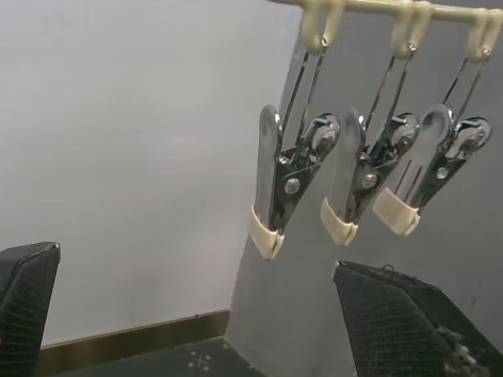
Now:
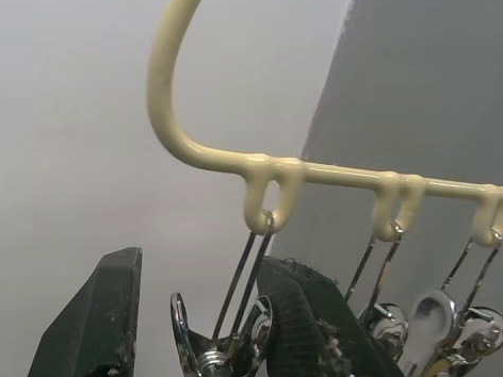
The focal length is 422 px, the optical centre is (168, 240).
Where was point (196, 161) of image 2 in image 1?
moved
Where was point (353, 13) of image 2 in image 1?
out of view
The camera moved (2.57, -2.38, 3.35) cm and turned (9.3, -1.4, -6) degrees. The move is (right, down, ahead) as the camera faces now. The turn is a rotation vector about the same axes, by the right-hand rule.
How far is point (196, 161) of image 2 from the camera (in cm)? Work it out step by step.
Same point in image 1: it moved, so can't triangulate
Depth by eye: about 10.3 cm
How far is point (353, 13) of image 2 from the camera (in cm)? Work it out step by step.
Same point in image 1: out of view, so can't triangulate
Depth by eye: about 79.6 cm
